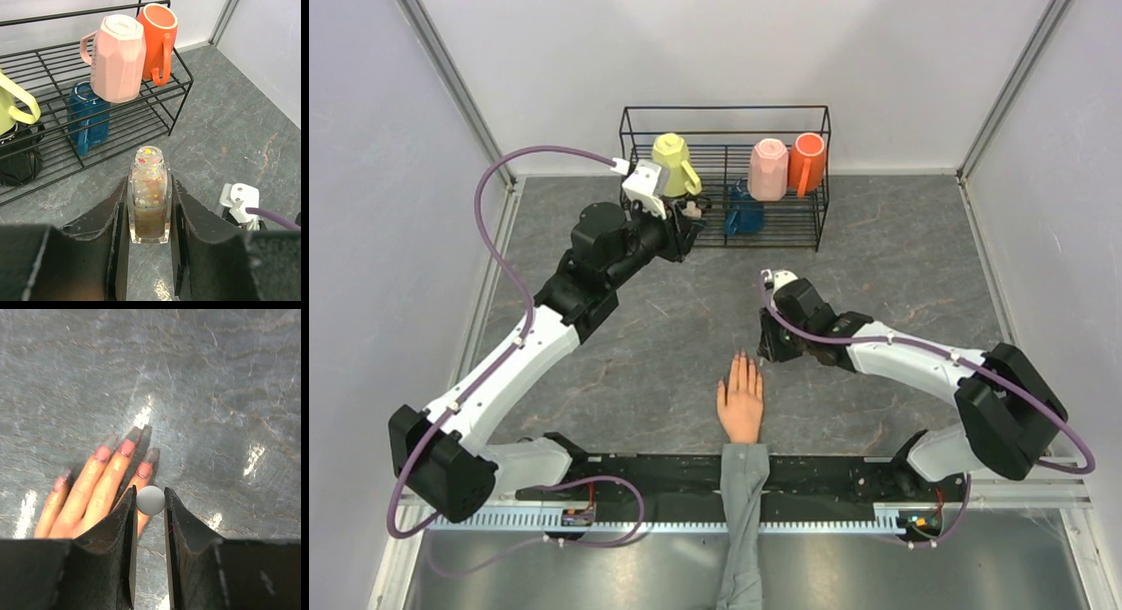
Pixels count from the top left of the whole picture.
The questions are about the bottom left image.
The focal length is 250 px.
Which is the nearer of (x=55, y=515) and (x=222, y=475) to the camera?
(x=222, y=475)

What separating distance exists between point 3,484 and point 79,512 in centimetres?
11.0

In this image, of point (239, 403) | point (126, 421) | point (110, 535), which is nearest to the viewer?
point (110, 535)

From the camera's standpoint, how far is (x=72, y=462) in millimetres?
226

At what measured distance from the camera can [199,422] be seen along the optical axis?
0.607 ft

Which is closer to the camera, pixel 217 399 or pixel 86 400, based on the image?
pixel 217 399

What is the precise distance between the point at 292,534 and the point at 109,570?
17.6 centimetres

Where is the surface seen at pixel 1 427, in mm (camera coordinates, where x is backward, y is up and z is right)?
(-244, 32, -146)

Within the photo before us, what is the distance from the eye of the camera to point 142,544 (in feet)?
0.726

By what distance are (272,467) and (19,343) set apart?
23.5 centimetres

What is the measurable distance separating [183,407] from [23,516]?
0.652 ft

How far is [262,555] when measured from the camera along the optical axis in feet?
0.109

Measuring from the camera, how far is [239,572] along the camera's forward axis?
1.26 inches

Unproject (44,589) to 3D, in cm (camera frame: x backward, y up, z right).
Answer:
(-3.1, -1.7, -1.4)

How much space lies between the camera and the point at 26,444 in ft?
0.782

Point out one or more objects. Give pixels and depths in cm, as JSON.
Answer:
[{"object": "round white brush cap", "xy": [151, 501], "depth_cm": 14.0}]

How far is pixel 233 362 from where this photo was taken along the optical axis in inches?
6.69

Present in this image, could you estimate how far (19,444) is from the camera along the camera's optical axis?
241 millimetres
